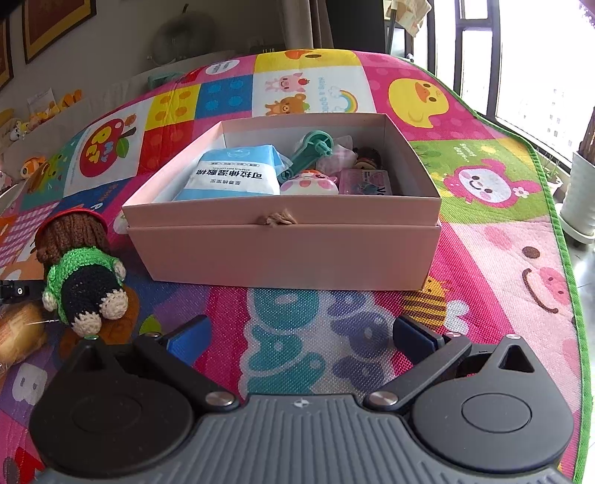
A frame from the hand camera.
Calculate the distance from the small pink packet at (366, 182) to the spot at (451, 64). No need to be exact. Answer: ~338cm
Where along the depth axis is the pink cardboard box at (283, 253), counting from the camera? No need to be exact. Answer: ~16cm
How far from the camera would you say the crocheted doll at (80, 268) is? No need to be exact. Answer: ~15cm
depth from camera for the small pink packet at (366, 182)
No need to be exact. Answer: ~23cm
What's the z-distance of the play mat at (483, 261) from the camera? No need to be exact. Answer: ~18cm
